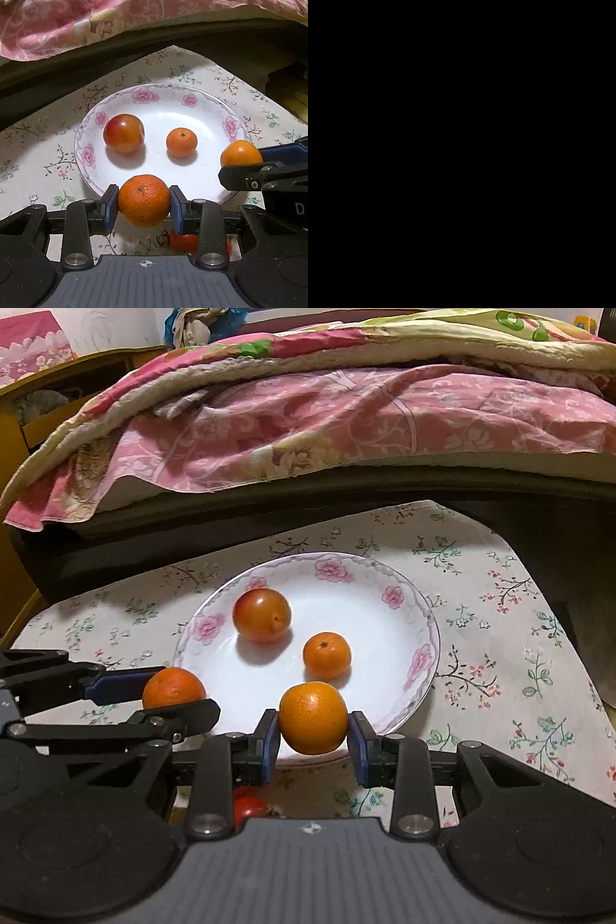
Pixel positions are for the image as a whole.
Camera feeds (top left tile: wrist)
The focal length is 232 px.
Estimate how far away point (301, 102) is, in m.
0.811
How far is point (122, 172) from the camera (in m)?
0.234
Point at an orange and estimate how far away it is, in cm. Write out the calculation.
Location: (144, 200)
Opposite edges: (144, 174), (144, 227)
Size in the image = 227 - 174 = 53 px
Real size ≈ 3.3 cm
Depth = focal length × real size / size in the image = 232 × 3.3 / 53 = 14.4 cm
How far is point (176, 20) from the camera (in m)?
0.348
